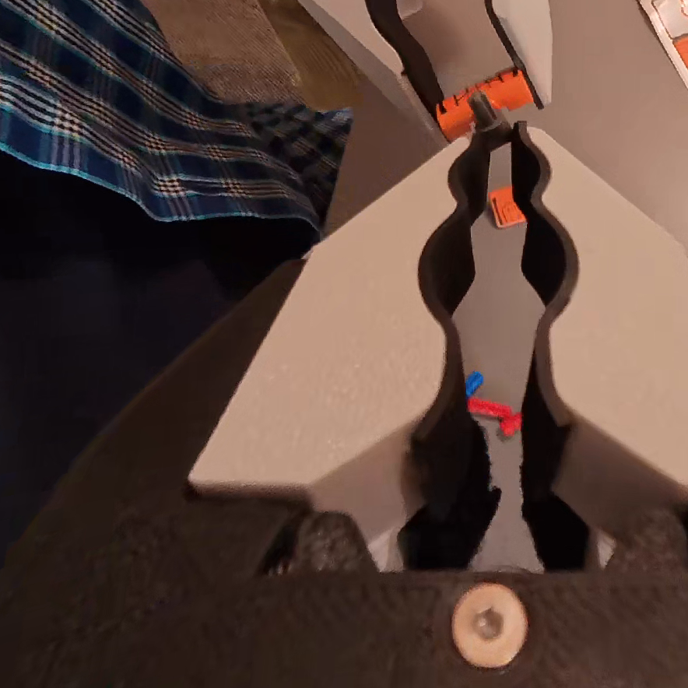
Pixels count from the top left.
Of the point at (82,240) and the point at (360,571), the one in front from the camera's view is the point at (360,571).
Seen from the camera, the point at (135,305) lies at a depth of 23 centimeters.
By my estimate, the point at (512,647) is 6 centimeters from the camera.
The point at (580,555) and the point at (475,524) are 3 centimeters apart.
distance from the point at (135,305) to the point at (82,240) is roughly 3 centimeters
The point at (580,555) appears at a camera distance of 21 centimeters.
From the viewpoint of this photo, the point at (475,524) is 22 centimeters away.
